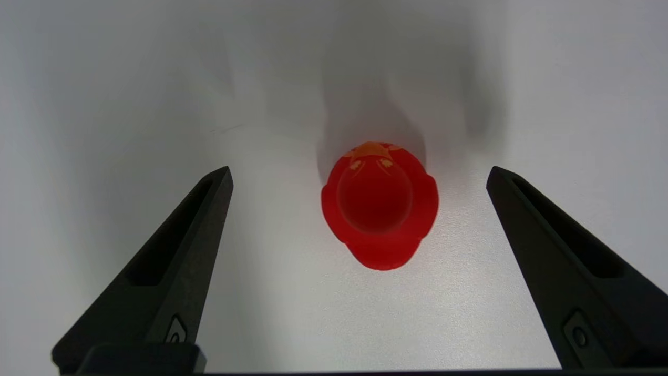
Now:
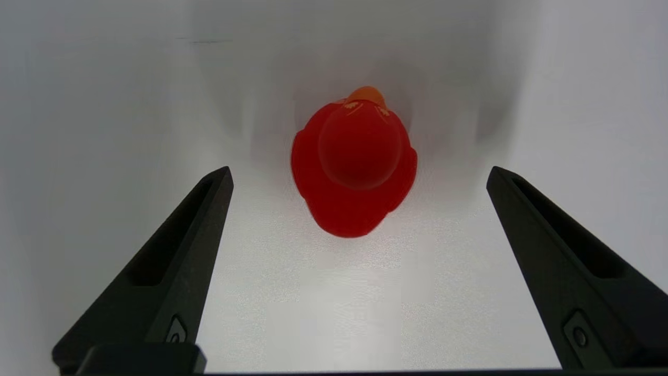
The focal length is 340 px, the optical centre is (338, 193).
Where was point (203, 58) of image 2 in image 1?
[232, 144]
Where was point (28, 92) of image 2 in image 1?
[119, 207]
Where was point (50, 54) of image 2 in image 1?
[125, 174]
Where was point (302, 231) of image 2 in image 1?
[353, 266]
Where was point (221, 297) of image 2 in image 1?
[300, 335]
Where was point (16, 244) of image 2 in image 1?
hidden
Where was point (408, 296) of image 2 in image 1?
[468, 305]
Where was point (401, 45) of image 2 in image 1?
[395, 82]
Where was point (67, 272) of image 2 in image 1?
hidden
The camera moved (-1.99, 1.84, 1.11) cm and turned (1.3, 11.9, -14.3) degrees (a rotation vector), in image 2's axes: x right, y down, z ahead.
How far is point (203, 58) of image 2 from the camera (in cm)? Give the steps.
Same point in image 1: (232, 144)
Lens distortion: small
With the camera's turn undone = (232, 144) rotated by (-1.3, -11.9, 14.3) degrees = (166, 112)
Parallax in y = 112 - 58 = 54 px
Pixels from centre = 112 - 193 = -81 px
Depth = (focal length × move down - pixels from centre × move ahead) / parallax = (340 × 1.84 - (-81) × 1.11) / 54 = (625.6 - (-89.91)) / 54 = 715.51 / 54 = 13.3 cm
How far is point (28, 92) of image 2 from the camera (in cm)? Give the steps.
Same point in image 1: (119, 207)
Lens distortion: small
With the camera's turn undone = (119, 207) rotated by (-1.3, -11.9, 14.3) degrees = (6, 144)
Parallax in y = 144 - 92 = 52 px
Pixels from centre = 144 - 193 = -49 px
Depth = (focal length × move down - pixels from centre × move ahead) / parallax = (340 × 1.84 - (-49) × 1.11) / 52 = (625.6 - (-54.39)) / 52 = 679.99 / 52 = 13.1 cm
